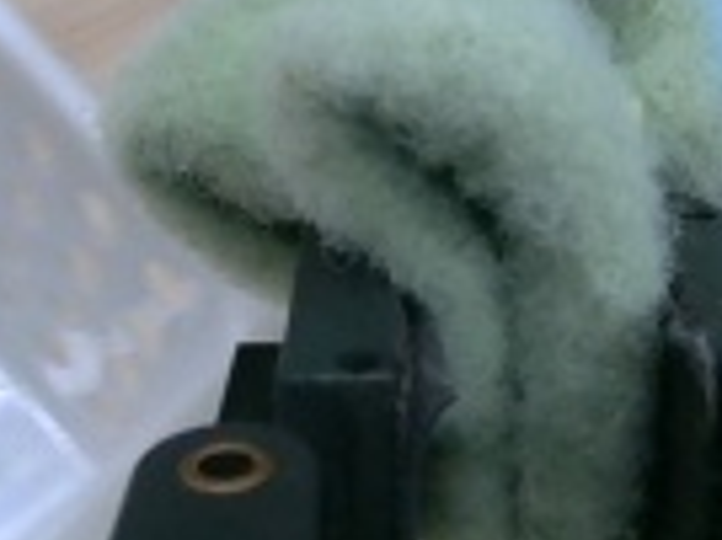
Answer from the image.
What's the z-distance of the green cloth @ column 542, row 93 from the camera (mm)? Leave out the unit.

75

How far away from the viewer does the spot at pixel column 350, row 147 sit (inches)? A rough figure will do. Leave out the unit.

3

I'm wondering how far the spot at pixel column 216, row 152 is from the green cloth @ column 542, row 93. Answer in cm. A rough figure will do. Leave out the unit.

3

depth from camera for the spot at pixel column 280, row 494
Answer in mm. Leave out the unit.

65

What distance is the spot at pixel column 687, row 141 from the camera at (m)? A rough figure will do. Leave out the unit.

0.09

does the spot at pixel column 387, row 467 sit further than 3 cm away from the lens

yes

